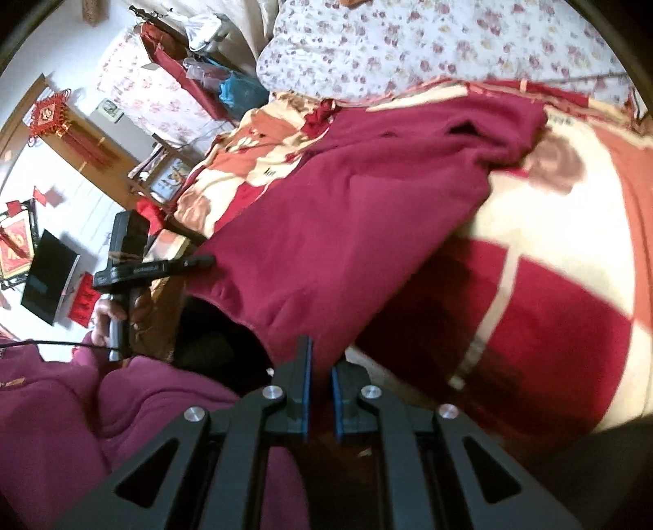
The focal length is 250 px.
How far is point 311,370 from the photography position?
9.9 centimetres

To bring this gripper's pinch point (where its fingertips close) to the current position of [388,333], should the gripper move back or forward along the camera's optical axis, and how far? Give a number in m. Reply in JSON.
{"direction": "forward", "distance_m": 0.091}

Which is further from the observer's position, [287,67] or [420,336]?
[287,67]

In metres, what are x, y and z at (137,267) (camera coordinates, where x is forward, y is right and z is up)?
(0.256, -0.223, 0.014)

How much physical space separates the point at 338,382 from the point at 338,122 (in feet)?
1.624

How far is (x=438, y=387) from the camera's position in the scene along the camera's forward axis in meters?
0.176

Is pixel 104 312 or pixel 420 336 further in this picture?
pixel 104 312

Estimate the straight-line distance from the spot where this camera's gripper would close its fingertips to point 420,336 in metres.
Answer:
0.109

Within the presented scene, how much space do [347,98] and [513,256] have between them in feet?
2.150

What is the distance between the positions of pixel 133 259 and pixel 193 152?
1.563 meters

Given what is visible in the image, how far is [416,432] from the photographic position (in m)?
0.064

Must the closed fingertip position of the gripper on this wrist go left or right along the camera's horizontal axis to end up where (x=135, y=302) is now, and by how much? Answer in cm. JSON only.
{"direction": "left", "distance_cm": 25.6}

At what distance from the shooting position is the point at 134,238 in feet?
0.955

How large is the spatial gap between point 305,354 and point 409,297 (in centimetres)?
13.3

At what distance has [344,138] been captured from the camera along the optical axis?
37.6 cm

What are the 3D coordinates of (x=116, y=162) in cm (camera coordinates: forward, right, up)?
(135.6, -158.9, 92.4)

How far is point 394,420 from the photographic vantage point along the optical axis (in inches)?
2.55

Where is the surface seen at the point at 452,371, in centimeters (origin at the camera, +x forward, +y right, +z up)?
(16.7, 10.8, -7.3)

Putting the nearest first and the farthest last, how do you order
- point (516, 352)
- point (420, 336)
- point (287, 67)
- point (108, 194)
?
point (516, 352), point (420, 336), point (287, 67), point (108, 194)

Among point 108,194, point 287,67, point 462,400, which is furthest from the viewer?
point 108,194

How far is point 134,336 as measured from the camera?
0.296 m

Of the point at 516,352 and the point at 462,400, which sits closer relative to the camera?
the point at 516,352

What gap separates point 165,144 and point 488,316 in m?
1.801

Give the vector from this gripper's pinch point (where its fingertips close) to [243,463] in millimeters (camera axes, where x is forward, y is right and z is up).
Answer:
(-80, -19, -11)

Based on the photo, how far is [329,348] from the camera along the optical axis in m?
0.112

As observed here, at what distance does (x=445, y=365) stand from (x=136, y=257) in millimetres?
406

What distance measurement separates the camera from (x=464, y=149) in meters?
0.202
